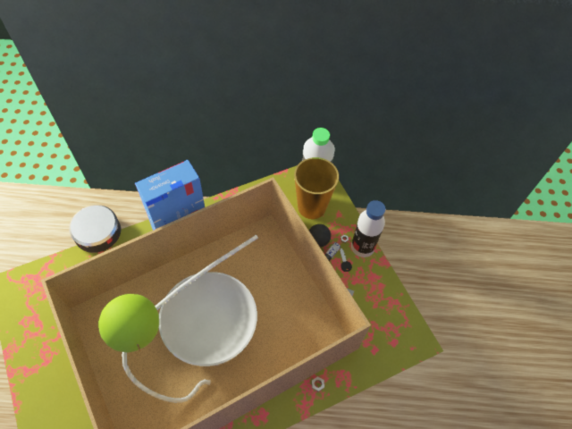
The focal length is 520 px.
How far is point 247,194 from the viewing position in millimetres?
893

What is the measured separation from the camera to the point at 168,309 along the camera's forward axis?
2.800 ft

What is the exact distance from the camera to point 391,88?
1.230m

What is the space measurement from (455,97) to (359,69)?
248 mm

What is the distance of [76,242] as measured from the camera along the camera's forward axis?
0.926 meters

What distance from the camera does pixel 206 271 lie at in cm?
85.3

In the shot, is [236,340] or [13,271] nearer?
[236,340]

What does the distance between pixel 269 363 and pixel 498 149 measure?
0.906 m

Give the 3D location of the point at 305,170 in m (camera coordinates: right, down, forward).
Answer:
(0.035, -0.081, 0.957)

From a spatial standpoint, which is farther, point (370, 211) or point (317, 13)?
point (317, 13)

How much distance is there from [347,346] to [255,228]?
0.292 metres

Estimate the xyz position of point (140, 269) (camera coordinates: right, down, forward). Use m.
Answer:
(-0.252, 0.095, 0.910)

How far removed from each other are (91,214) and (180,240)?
18.2 centimetres

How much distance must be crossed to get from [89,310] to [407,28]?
0.824m

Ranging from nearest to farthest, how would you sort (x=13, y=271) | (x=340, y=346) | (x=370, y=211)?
1. (x=340, y=346)
2. (x=370, y=211)
3. (x=13, y=271)

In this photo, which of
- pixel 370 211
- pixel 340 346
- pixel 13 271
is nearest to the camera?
pixel 340 346

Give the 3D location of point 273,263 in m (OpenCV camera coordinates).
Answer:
(-0.022, 0.088, 0.947)

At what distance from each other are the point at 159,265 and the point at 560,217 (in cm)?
179.6

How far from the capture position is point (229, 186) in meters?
1.637

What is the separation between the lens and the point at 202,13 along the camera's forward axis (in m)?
1.084

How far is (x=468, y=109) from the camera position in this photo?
127.5cm

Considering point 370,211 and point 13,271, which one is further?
point 13,271

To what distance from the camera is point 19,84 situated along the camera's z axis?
7.867ft
